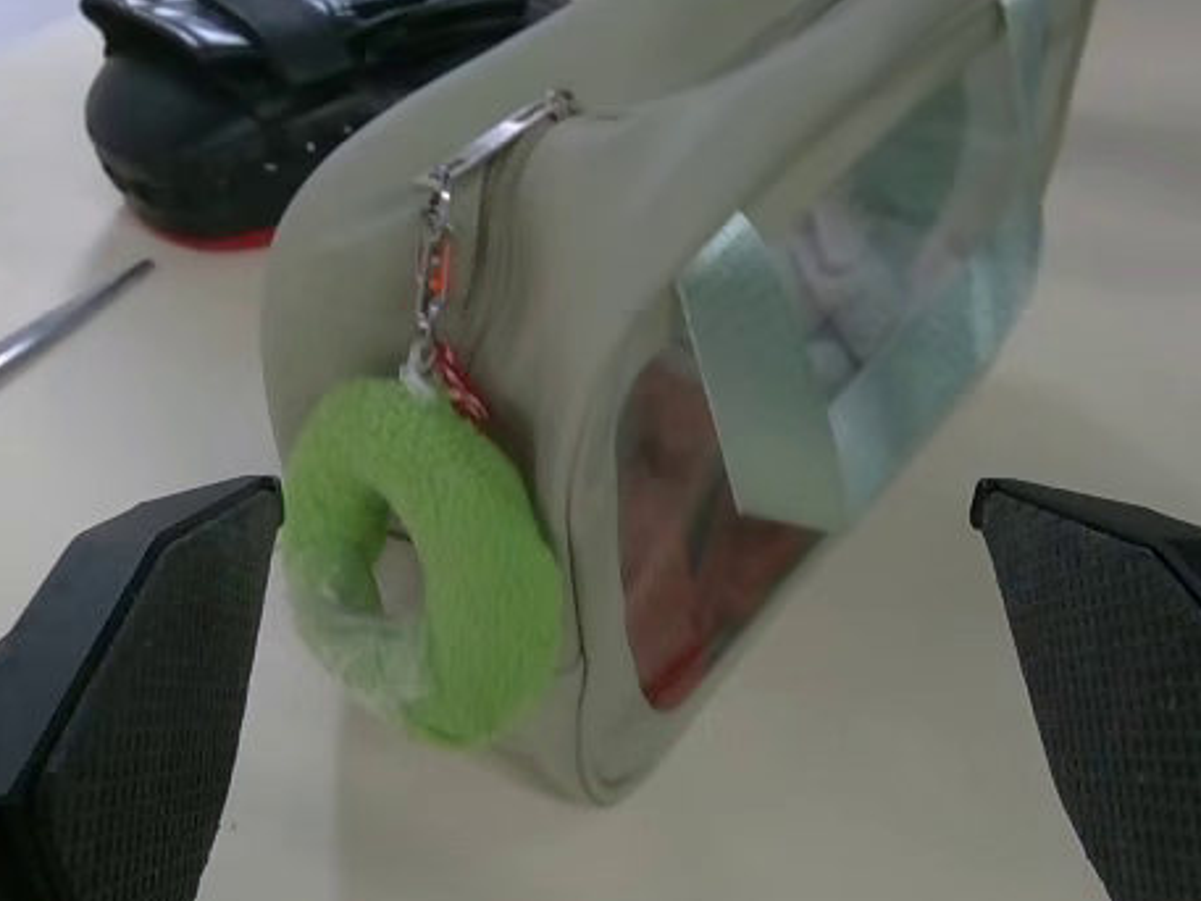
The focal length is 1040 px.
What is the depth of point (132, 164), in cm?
40.9
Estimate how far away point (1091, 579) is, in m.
0.08
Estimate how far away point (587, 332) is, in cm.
17.2
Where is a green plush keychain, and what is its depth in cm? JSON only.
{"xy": [432, 552], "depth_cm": 17.5}
